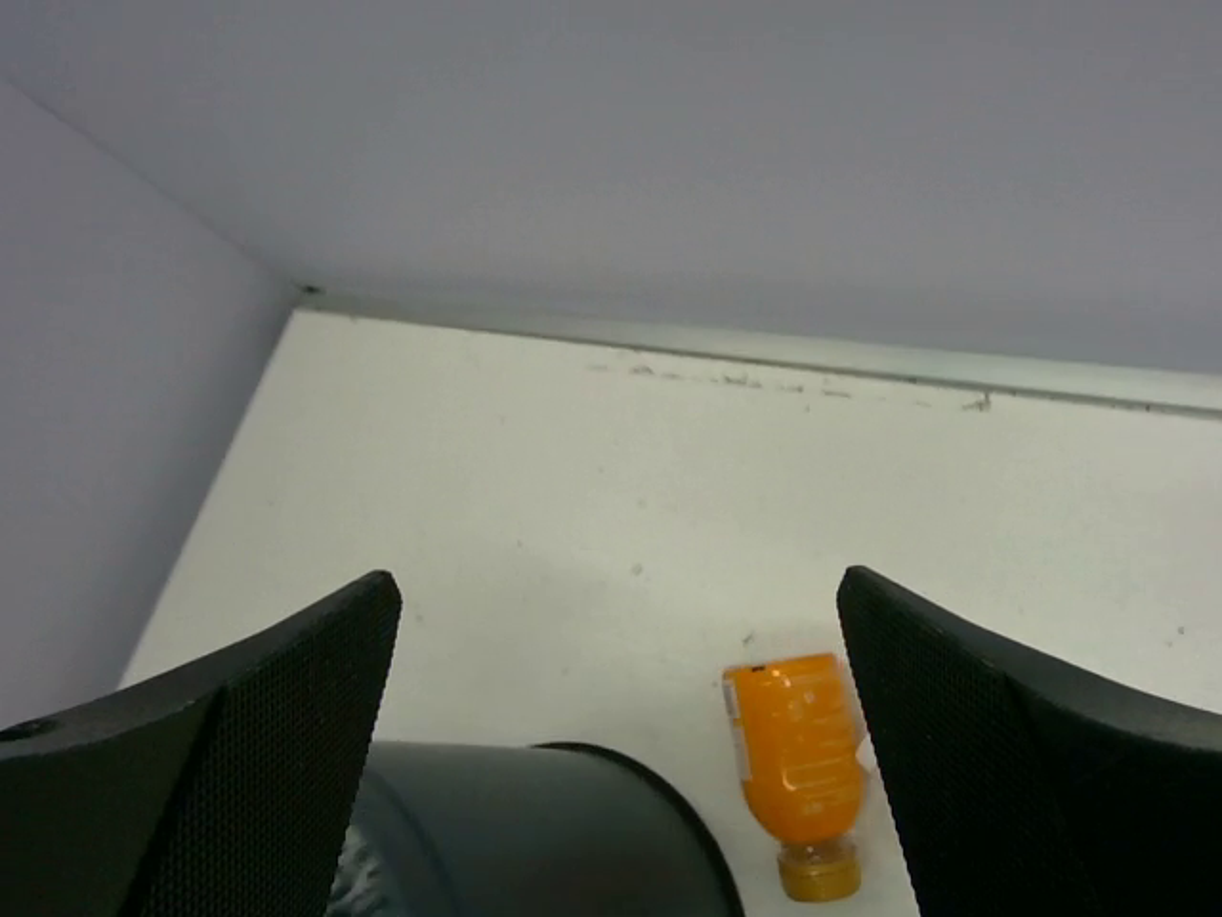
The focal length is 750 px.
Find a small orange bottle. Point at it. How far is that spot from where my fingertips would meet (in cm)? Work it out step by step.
Where the fingertips would meet: at (619, 561), depth ≈ 14.9 cm
Small orange bottle: at (791, 721), depth ≈ 37.5 cm
Ahead = object depth - fingertip depth = 37.5 - 14.9 = 22.6 cm
Right of the fingertips ≈ 8.4 cm
Down from the fingertips ≈ 10.8 cm
Distance = sqrt(ahead^2 + right^2 + down^2) = sqrt(22.6^2 + 8.4^2 + 10.8^2) = 26.4 cm
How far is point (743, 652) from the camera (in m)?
0.459
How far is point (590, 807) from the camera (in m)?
0.351
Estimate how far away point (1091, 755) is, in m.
0.070
